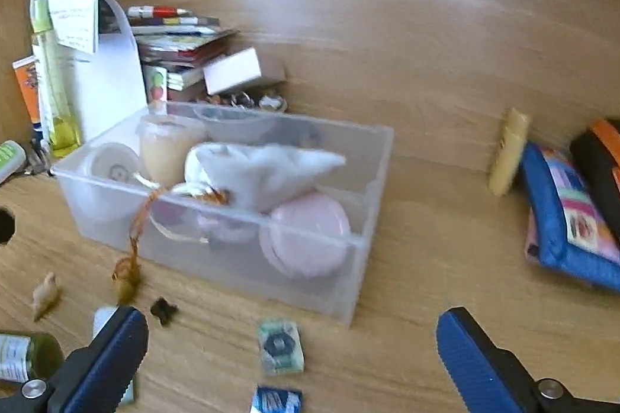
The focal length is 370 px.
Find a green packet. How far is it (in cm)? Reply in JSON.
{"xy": [279, 345], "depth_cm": 21.2}
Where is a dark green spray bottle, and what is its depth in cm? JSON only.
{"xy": [6, 355], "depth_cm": 15.4}
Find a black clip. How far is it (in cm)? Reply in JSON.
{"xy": [163, 309], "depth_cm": 23.3}
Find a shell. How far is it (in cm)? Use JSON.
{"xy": [45, 290], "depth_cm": 23.0}
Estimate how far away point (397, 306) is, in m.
0.254
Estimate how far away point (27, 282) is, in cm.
25.0
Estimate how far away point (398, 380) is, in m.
0.204
